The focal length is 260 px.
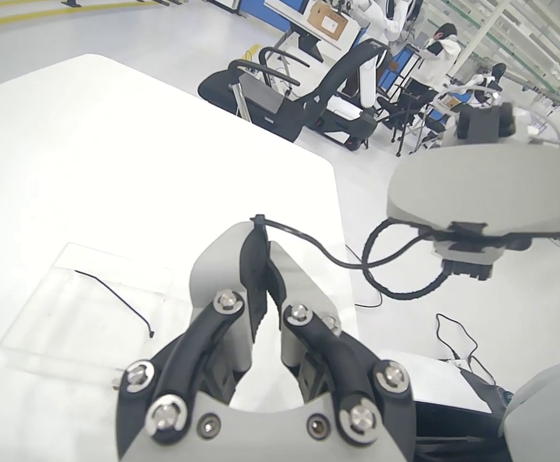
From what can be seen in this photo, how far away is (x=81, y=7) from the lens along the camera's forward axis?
230.3 centimetres

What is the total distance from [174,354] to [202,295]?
0.097 ft

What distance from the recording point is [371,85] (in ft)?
7.103

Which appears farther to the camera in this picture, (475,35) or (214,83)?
(475,35)

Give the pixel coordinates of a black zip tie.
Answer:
(117, 298)

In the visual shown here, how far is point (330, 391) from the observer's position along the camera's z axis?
0.217ft

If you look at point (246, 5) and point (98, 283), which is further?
point (246, 5)

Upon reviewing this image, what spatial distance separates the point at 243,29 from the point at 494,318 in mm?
4693

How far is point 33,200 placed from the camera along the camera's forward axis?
0.260 metres

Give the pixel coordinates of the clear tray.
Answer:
[33,309]

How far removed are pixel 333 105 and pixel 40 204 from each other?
2393 mm

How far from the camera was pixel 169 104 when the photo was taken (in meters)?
0.547

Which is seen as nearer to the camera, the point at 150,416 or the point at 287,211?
the point at 150,416

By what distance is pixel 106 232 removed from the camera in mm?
276

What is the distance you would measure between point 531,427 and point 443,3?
601.4cm

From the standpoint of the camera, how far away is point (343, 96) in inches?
92.71

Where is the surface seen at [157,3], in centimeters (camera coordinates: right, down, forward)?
(-163.7, -306.1, 335.0)

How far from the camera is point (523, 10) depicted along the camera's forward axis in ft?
12.663

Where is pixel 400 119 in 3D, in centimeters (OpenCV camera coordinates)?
(149.5, -138.7, 337.9)
